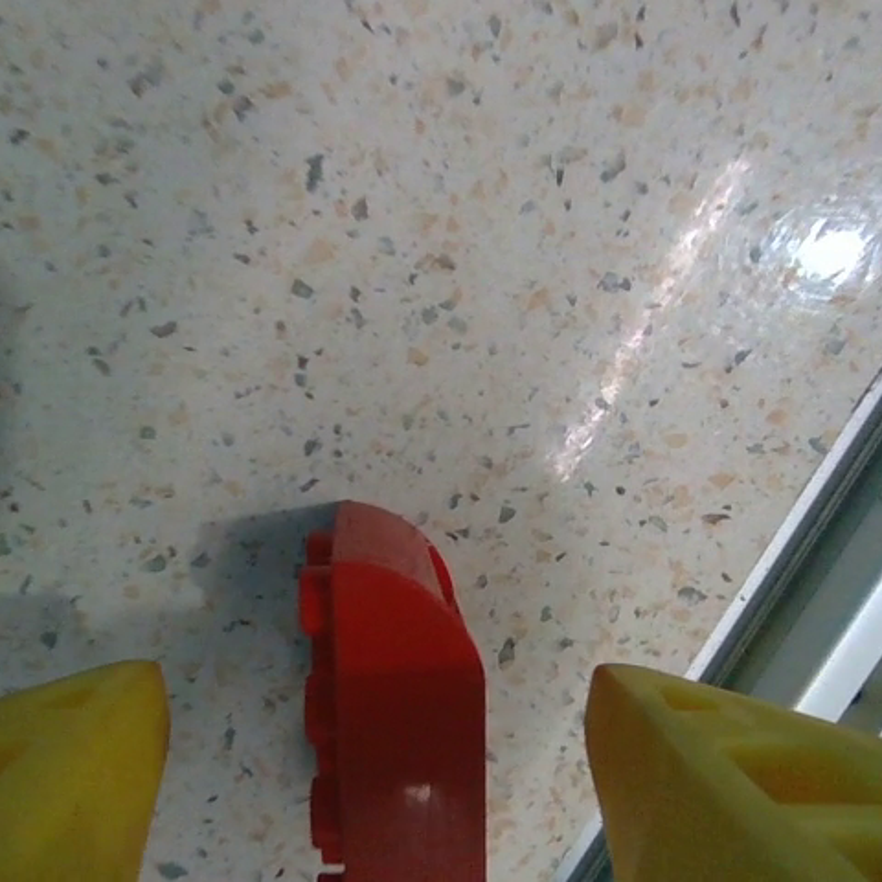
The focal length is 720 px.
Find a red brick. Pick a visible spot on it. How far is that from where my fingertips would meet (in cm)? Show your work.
Where the fingertips would meet: pixel (373, 702), depth ≈ 9.3 cm
Red brick: pixel (392, 719), depth ≈ 8.9 cm
Ahead = object depth − fingertip depth = 8.9 − 9.3 = -0.4 cm
Right of the fingertips ≈ 0.2 cm
Down from the fingertips ≈ 0.1 cm
Straight-line distance = √(ahead² + right² + down²) = √((-0.4)² + 0.2² + 0.1²) = 0.5 cm
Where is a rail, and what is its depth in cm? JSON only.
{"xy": [879, 572], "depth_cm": 11.8}
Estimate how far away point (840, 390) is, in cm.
11.6
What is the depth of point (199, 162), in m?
0.109
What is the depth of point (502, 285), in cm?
11.3
